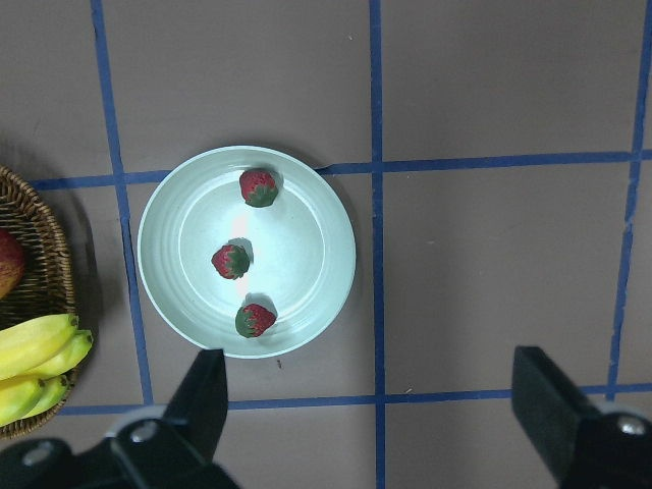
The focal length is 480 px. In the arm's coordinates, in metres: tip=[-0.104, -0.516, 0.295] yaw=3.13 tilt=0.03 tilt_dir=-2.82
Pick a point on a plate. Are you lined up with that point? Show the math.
Plate: at (322, 239)
Where the gripper would land: (346, 226)
Gap right in the image ≈ -0.022 m
Gap up in the image ≈ -0.014 m
Image right, in the arm's axes = (cos(yaw), sin(yaw)) = (cos(3.13), sin(3.13)) = (-1.000, 0.012)
Image up, in the arm's axes = (-sin(yaw), cos(yaw)) = (-0.012, -1.000)
Move = gap right × image right + gap up × image up = -0.022 × (-1.000, 0.012) + (-0.014) × (-0.012, -1.000) = (0.022, 0.014) m
Target = tip + move = (-0.104, -0.516) + (0.022, 0.014) = (-0.082, -0.502) m
Distance to move = √(0.022² + 0.014²) = 0.026 m
Lined up (within 0.02 m)? 0.026 ≥ 0.02, so no
